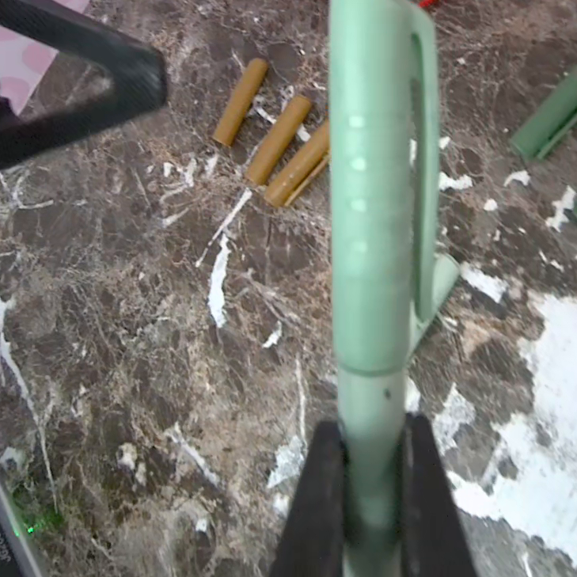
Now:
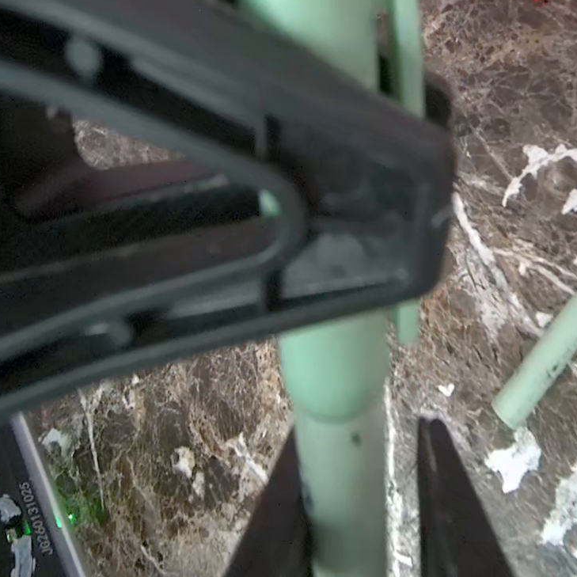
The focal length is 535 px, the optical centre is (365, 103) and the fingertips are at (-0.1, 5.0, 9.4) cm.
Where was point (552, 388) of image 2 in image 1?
[425, 339]
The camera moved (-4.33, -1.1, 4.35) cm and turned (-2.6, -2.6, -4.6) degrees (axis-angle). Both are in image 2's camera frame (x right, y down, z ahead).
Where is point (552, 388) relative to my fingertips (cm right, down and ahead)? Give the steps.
Match in image 1: (425, 339)
Lens distortion: small
Corrected for the turn = (425, 339) rotated by (2.6, 2.6, 4.6) degrees = (430, 317)
Shift in x = 430 − 552 = -122 px
Pixels from centre = 430 − 365 = 65 px
Depth = (focal length × move right − pixels from centre × move ahead) / shift = (535 × (-4.33) − 65 × 4.35) / (-122) = (-2316.55 − 282.75) / (-122) = -2599.3 / (-122) = 21.3 cm
Right of the camera ≈ 7.5 cm
Down from the camera ≈ 10.6 cm
From the fingertips = (right, down, depth) − fingertips = (7.5, 10.6, 21.3) − (-0.1, 5.0, 9.4) = (7.6, 5.6, 11.9) cm
Is that point where the fingertips would close? no
